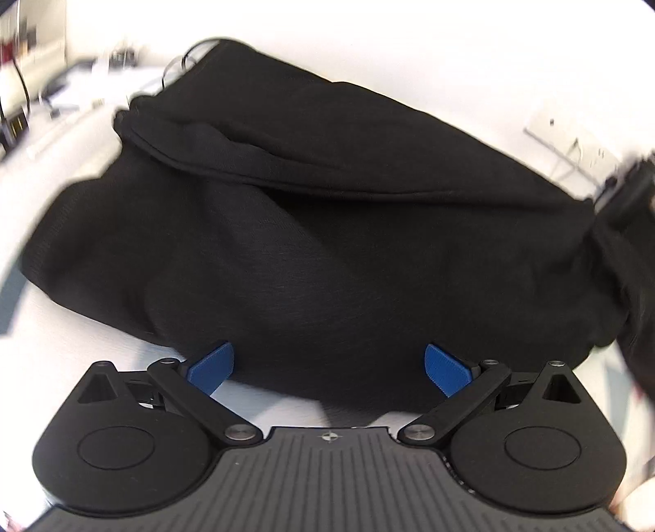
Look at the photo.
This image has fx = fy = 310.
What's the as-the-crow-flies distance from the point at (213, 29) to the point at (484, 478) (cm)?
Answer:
About 54 cm, straight-line.
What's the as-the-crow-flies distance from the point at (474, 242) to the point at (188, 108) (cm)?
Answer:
About 32 cm, straight-line.
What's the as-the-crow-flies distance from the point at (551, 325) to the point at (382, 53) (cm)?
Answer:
About 42 cm, straight-line.
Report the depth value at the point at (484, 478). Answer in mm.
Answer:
42 mm.
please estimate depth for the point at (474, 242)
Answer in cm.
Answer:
About 26 cm.
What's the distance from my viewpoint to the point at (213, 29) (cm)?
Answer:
Maybe 33 cm.
